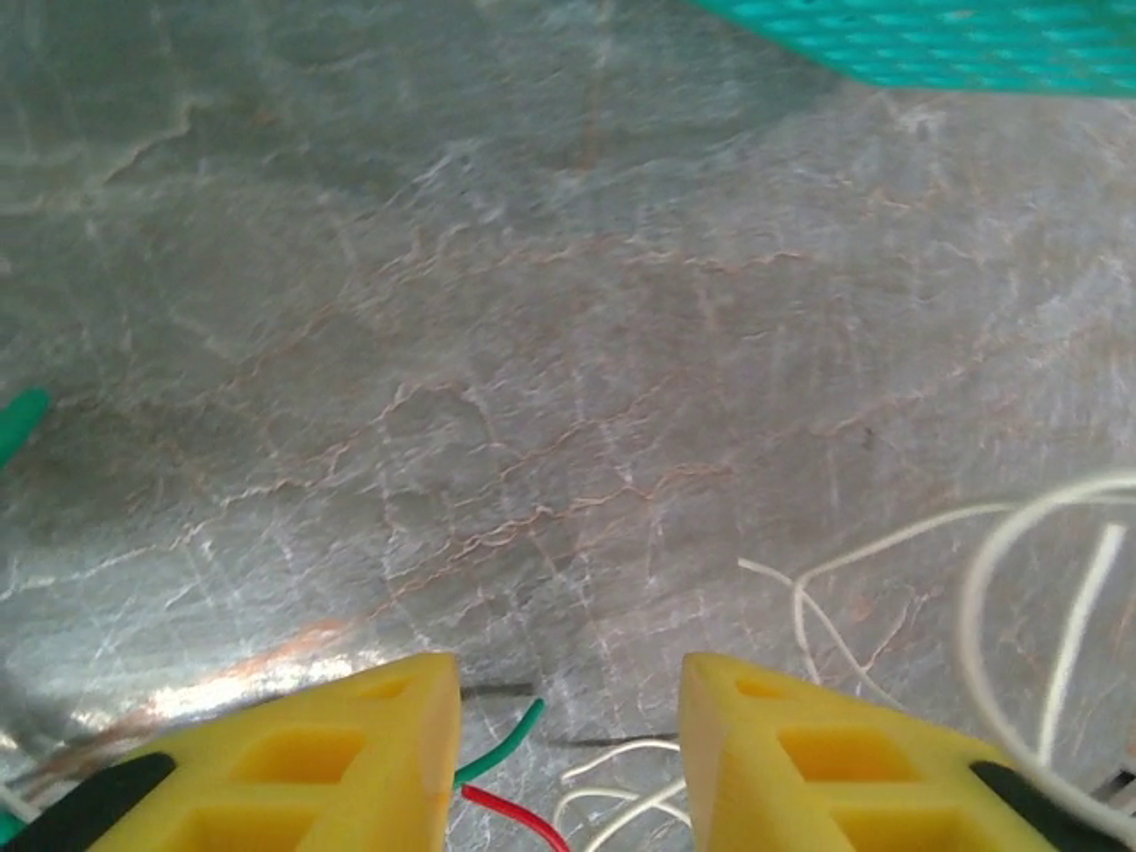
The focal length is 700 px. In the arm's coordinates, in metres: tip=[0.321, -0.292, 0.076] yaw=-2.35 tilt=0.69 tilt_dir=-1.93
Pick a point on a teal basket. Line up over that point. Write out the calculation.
Teal basket: pixel (1042, 48)
Going straight down, the gripper lands at: (390, 556)
Offset right in the picture ≈ 0.102 m
Offset up in the picture ≈ 0.095 m
Picture right, in the arm's axes = (cos(yaw), sin(yaw)) = (cos(-2.35), sin(-2.35)) = (-0.703, -0.711)
Picture up, in the arm's axes = (-sin(yaw), cos(yaw)) = (0.711, -0.703)
Move = offset right × picture right + offset up × picture up = 0.102 × (-0.703, -0.711) + 0.095 × (0.711, -0.703) = (-0.004, -0.139) m
Goal = tip + move = (0.321, -0.292) + (-0.004, -0.139) = (0.317, -0.431) m
Distance to move = √((-0.004)² + (-0.139)²) = 0.139 m
Lined up before the move (within 0.02 m)? 0.139 ≥ 0.02, so no
